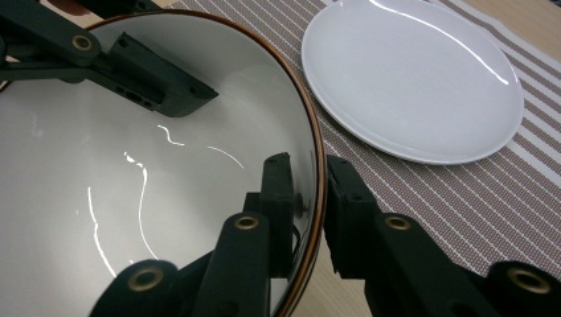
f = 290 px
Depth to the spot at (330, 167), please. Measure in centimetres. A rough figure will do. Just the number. 9
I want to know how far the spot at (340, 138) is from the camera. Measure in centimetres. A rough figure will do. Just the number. 24
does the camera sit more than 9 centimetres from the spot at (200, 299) No.
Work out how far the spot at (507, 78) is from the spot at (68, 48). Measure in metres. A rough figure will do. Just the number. 0.33
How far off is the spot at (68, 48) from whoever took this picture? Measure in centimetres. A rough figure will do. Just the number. 9
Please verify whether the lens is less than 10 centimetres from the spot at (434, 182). No.
